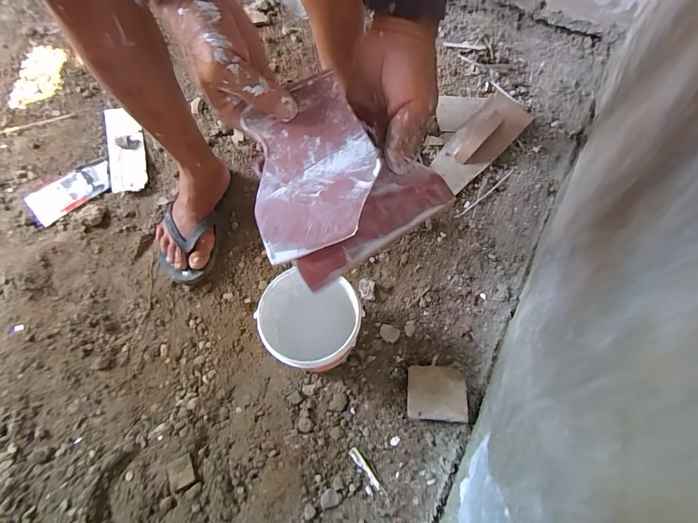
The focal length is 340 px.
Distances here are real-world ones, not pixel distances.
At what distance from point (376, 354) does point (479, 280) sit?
26.0 cm

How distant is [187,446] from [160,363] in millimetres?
154

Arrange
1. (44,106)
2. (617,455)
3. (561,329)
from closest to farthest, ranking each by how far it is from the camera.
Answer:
(617,455)
(561,329)
(44,106)

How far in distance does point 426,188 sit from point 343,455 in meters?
0.481

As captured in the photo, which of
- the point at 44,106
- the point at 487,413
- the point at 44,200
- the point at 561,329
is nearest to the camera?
the point at 561,329

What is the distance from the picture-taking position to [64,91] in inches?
32.61

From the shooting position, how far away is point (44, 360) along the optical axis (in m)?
0.619

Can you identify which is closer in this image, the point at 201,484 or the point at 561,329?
the point at 561,329

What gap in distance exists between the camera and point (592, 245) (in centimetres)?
47.4

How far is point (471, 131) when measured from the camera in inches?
30.86

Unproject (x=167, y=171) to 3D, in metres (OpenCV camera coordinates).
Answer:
(-0.413, -0.204, 0.776)

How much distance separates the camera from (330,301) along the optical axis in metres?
0.632

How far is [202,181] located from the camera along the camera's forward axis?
653mm

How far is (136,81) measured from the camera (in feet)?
1.531

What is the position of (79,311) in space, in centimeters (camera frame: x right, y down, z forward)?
(-50.8, 9.5, 64.3)

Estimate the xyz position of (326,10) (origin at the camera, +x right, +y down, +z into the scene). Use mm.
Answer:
(-36, -406, 551)

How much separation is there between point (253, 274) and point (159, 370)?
0.240 meters

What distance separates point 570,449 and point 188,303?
63.5 cm

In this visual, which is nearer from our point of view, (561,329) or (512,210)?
(561,329)

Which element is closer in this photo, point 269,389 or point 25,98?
point 269,389

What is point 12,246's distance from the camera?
0.692m

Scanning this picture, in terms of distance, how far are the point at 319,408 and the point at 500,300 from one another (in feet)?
1.325

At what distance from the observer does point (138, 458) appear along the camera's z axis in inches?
22.65
